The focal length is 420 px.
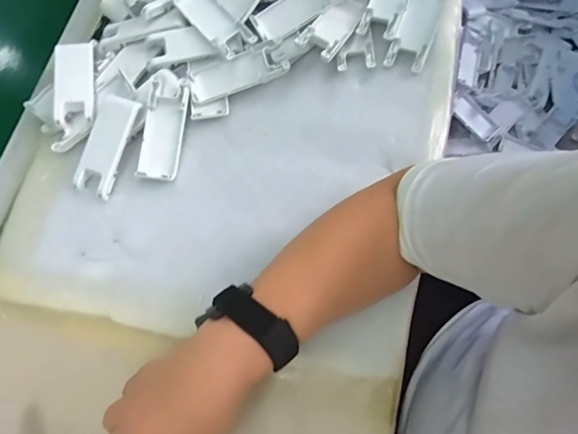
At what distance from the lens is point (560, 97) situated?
65.6 cm

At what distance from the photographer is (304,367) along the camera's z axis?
362 millimetres

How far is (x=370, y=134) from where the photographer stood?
41.9 centimetres

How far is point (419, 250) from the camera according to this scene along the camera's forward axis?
0.293m

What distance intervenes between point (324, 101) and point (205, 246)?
188 millimetres

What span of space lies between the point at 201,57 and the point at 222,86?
41 millimetres

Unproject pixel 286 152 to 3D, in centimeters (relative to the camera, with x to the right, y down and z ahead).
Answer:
(-0.3, -6.5, 42.3)

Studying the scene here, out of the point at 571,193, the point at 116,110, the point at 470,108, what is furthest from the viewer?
the point at 470,108

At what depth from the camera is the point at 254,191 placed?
1.363 ft

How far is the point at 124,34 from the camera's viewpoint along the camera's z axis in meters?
0.461

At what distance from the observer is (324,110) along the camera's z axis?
1.402 feet

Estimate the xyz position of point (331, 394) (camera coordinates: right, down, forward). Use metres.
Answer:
(0.035, 0.146, 0.354)

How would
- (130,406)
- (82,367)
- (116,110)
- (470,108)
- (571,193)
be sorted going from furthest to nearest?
(470,108) > (116,110) > (82,367) > (130,406) > (571,193)

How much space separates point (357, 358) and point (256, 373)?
116mm

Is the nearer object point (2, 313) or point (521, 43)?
point (2, 313)

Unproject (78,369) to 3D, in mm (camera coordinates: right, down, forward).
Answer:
(-187, 135, 381)

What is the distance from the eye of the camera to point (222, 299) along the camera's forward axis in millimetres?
302

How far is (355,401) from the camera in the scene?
350 mm

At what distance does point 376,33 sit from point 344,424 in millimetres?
373

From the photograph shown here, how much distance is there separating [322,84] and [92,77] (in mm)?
244

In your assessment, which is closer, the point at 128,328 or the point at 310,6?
the point at 128,328

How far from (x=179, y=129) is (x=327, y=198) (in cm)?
16.6
